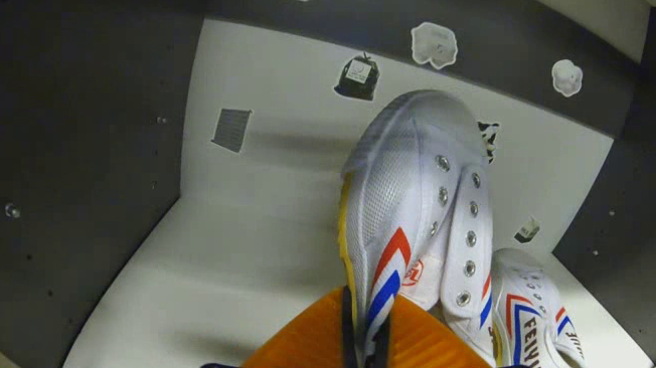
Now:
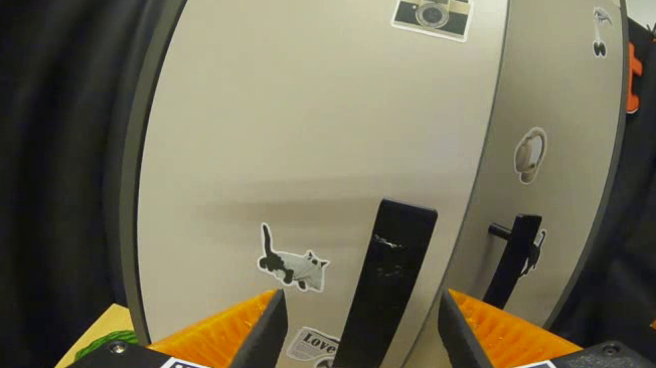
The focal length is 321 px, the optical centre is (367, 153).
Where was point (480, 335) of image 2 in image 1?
moved
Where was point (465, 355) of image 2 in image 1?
on the gripper
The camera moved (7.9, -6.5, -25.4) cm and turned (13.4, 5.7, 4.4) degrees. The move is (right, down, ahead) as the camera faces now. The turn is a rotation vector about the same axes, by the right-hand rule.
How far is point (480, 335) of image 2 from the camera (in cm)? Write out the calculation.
Match in image 1: it moved, so can't triangulate
Depth ≈ 9.8 cm
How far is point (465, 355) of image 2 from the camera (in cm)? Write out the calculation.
Match in image 1: it moves with the camera, so can't triangulate
Depth ≈ 9.1 cm
